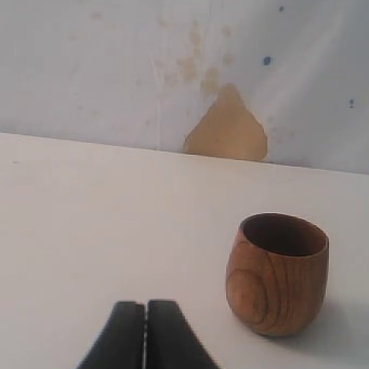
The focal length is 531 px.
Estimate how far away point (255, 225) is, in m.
0.353
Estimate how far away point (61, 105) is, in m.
0.633
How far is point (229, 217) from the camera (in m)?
0.486
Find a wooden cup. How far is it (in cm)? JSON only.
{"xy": [279, 273], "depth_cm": 30.6}
